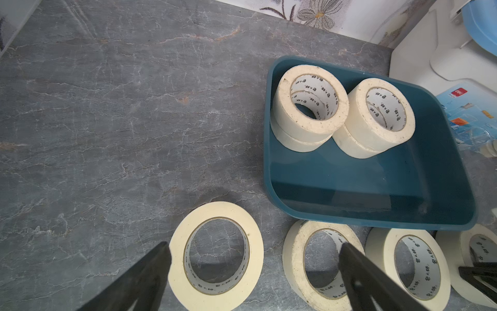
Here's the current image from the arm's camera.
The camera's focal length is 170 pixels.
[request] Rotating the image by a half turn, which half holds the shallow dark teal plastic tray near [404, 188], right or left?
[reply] left
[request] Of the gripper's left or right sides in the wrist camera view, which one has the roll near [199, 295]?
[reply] left
